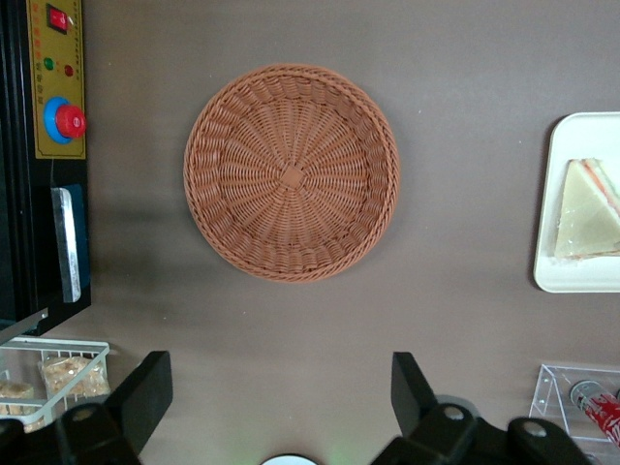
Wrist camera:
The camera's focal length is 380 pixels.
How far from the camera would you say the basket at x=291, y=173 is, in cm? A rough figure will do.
55 cm
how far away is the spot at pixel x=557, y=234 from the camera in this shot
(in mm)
558 mm
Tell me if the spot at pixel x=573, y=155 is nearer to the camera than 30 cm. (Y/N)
N
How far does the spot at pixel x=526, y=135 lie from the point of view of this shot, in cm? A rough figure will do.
53 cm
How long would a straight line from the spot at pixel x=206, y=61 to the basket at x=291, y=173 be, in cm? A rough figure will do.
20 cm
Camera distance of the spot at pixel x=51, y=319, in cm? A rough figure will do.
50 cm
